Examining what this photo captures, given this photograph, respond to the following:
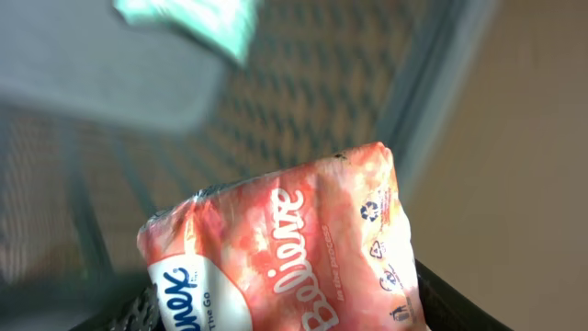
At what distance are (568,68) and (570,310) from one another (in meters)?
0.316

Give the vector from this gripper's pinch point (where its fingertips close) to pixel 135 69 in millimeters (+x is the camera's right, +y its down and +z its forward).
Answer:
(-156, -129, 197)

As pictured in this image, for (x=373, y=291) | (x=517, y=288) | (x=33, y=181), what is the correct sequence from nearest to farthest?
1. (x=373, y=291)
2. (x=33, y=181)
3. (x=517, y=288)

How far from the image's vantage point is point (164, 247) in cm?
7.5

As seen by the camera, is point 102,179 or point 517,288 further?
point 517,288

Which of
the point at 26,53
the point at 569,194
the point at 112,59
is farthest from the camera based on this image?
the point at 569,194

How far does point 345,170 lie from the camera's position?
0.243ft

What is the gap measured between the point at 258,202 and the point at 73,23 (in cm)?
28.1

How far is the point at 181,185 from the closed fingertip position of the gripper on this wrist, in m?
0.345

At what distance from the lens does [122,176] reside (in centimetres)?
35.7

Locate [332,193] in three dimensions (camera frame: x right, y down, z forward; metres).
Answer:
(0.009, 0.007, 0.074)

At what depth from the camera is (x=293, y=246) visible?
0.075 meters

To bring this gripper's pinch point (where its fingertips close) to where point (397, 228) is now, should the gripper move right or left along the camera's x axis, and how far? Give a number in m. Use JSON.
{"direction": "right", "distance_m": 0.026}

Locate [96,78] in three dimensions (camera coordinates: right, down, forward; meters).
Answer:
(-0.184, -0.081, 0.274)

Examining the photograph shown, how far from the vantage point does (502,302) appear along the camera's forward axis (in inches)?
16.99

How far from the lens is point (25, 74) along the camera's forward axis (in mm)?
250

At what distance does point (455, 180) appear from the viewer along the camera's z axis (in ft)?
1.603

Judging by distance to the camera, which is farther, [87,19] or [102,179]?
[102,179]

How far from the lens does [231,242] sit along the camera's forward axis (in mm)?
75

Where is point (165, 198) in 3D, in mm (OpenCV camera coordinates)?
(-174, 43, 401)

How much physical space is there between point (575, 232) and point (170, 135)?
52.0cm

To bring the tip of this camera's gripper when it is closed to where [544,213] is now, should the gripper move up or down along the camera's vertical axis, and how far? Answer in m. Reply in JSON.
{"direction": "down", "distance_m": 0.031}

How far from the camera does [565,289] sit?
385mm

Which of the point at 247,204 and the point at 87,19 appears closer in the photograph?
the point at 247,204

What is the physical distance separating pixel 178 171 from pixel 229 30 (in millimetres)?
188

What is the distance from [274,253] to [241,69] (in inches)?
12.58

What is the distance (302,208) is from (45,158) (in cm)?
34.4
